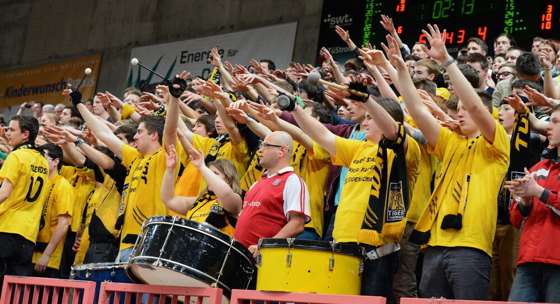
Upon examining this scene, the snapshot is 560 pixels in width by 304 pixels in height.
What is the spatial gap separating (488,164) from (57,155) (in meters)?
6.84

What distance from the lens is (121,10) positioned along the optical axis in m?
31.0

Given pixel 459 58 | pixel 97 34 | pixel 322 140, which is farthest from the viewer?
pixel 97 34

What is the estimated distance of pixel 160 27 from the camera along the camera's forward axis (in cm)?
2936

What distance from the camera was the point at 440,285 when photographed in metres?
7.44

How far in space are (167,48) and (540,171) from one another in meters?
20.7

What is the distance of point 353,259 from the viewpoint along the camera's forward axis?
24.9ft

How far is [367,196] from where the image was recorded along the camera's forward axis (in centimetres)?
872

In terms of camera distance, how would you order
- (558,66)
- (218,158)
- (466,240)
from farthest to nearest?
(558,66)
(218,158)
(466,240)

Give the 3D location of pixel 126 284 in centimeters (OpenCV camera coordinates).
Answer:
(-93, 80, 837)

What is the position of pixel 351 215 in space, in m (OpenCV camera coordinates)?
(0.45, 0.40, 8.72)

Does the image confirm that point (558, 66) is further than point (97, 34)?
No

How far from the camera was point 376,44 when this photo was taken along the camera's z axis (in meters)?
19.8

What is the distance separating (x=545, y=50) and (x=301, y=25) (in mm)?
13266

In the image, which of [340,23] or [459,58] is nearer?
[459,58]

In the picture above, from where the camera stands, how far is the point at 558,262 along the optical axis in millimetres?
6793

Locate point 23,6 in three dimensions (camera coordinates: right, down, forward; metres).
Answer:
(-6.35, -3.62, 34.25)

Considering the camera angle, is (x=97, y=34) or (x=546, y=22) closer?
(x=546, y=22)

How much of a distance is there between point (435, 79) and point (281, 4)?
12.1 metres

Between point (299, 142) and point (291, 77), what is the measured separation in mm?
7114

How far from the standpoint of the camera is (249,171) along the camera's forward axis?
37.2ft

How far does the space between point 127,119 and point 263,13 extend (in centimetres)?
1087

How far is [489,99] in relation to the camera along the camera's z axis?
8711mm
